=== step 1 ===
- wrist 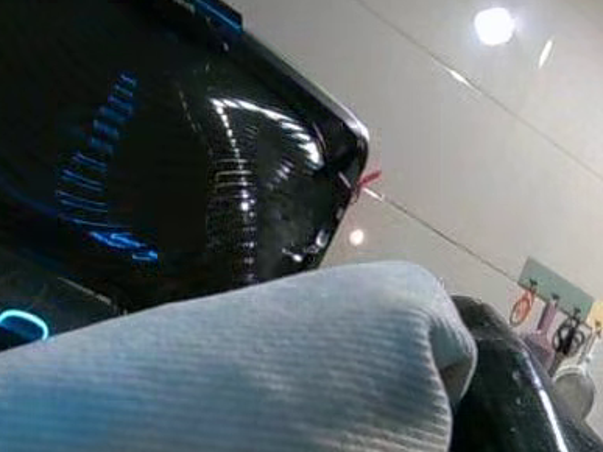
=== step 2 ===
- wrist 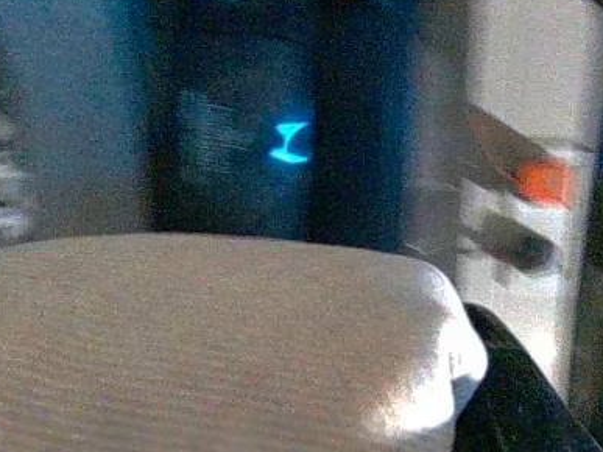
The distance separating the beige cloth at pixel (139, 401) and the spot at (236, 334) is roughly 11 millimeters.
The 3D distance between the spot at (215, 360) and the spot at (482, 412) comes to 28 millimeters.
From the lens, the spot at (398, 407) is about 59 millimeters away.
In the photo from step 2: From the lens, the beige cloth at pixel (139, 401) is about 58 millimeters away.
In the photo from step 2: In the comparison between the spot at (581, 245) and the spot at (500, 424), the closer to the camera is the spot at (500, 424).
